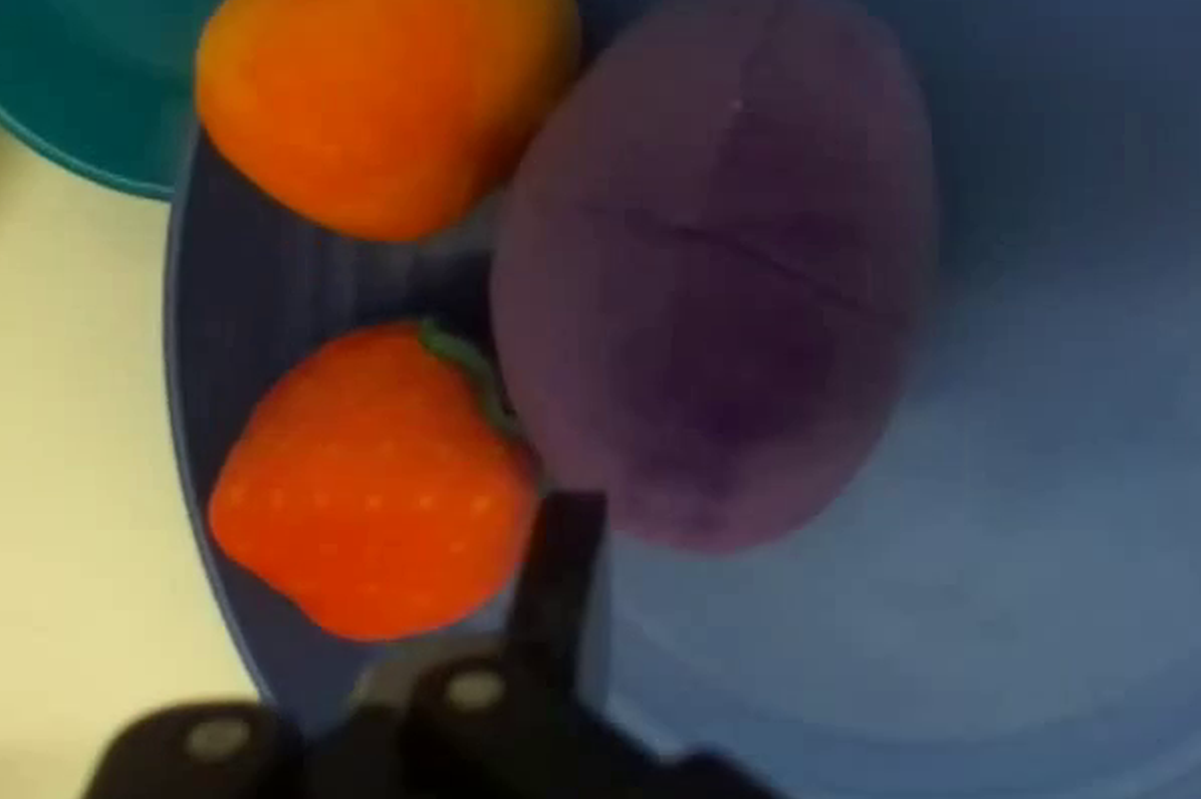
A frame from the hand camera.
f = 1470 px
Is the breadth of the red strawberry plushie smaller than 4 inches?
yes
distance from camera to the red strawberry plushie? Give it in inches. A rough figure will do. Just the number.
9
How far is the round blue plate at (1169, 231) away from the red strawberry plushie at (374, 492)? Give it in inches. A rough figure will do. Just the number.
6
